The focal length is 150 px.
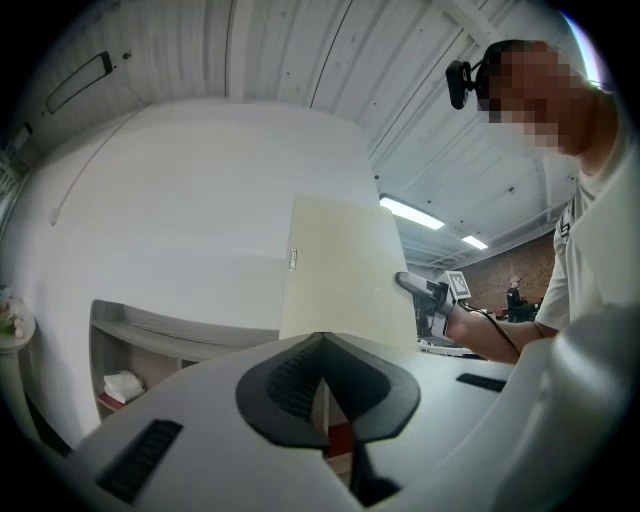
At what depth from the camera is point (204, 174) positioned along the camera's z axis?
497 mm

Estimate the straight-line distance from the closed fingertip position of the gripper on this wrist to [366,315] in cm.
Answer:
12.3

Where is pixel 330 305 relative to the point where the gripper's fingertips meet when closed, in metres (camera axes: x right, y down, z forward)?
(0.007, 0.018, 0.099)

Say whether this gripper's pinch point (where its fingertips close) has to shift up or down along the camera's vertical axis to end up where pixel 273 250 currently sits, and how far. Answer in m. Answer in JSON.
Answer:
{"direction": "up", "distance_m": 0.069}

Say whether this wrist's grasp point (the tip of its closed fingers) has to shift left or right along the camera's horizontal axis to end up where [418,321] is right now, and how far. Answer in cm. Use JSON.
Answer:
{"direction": "right", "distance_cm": 19.5}

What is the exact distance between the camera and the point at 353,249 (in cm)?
26.2

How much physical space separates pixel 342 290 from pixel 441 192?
2.513m

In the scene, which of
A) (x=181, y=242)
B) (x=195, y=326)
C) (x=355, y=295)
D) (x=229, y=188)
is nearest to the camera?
(x=355, y=295)

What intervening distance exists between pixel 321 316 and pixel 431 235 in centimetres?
368.0

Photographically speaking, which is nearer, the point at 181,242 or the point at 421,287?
the point at 421,287

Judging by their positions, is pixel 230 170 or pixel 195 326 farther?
pixel 230 170

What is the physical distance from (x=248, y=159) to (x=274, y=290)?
60.0 centimetres

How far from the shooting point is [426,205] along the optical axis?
2055 millimetres

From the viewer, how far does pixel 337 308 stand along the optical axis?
0.209 meters

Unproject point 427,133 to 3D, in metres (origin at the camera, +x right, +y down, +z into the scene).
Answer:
(1.066, -1.213, 1.061)

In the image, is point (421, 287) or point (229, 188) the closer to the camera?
point (421, 287)

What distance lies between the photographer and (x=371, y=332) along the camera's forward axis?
20.0 cm

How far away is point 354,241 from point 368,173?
2.438 ft

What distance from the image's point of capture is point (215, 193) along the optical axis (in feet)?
1.595

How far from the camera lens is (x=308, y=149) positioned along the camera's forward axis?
0.732 m

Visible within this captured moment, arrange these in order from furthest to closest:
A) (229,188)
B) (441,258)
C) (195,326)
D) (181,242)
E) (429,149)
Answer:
1. (441,258)
2. (429,149)
3. (229,188)
4. (181,242)
5. (195,326)

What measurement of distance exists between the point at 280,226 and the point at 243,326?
345 mm

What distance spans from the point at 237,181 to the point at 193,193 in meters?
0.181

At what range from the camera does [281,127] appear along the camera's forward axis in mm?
751

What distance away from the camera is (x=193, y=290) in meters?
0.364

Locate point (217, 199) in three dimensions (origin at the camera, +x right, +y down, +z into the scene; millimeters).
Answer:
(-382, -209, 481)

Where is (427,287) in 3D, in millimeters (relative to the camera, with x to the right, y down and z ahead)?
(211, 63, 257)
